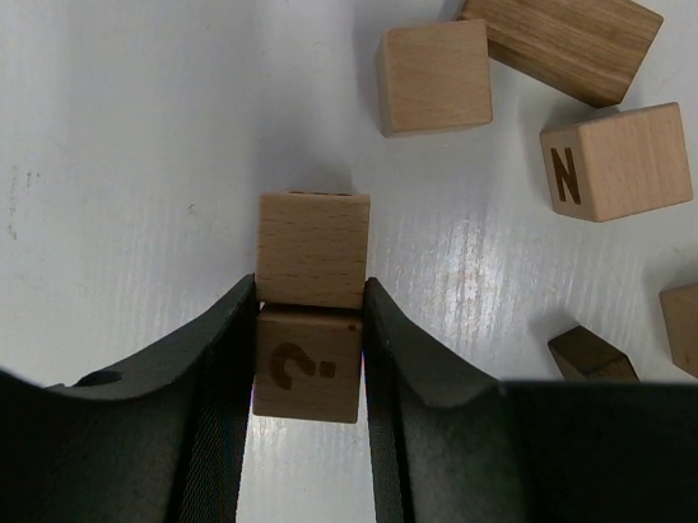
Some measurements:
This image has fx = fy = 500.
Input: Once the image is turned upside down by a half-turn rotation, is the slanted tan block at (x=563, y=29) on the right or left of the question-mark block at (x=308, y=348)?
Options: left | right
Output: left
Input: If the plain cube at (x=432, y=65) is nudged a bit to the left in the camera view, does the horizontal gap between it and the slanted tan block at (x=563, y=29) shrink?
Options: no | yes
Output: no
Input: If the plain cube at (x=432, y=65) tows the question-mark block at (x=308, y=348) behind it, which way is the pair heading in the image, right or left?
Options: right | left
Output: right
